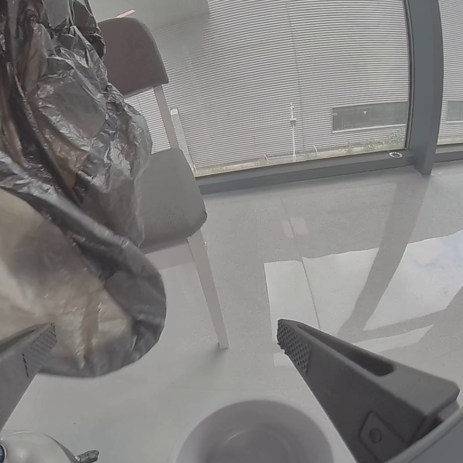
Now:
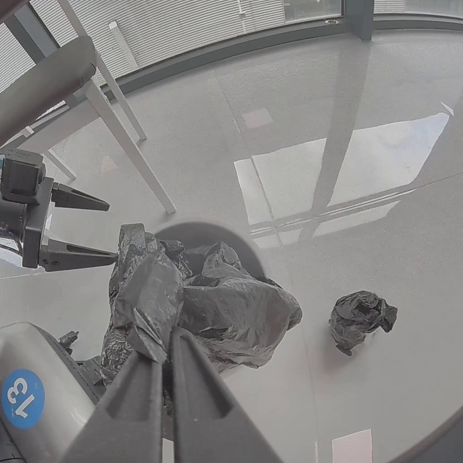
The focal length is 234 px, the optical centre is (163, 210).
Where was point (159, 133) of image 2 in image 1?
[219, 251]
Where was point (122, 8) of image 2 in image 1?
[203, 114]
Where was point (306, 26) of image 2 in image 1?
[372, 158]
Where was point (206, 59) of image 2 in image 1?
[273, 179]
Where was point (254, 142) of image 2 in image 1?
[318, 285]
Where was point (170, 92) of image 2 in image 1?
[233, 207]
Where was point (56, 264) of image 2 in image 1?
moved
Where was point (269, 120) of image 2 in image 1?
[334, 261]
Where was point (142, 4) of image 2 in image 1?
[223, 114]
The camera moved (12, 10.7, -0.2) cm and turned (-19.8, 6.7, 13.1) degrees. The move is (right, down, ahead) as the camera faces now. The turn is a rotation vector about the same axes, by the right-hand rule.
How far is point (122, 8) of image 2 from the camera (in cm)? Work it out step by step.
Same point in image 1: (203, 114)
Lens distortion: too large to triangulate
Estimated depth: about 85.4 cm
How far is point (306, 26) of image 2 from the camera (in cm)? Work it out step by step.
Same point in image 1: (372, 158)
Lens distortion: too large to triangulate
Estimated depth: about 83.9 cm
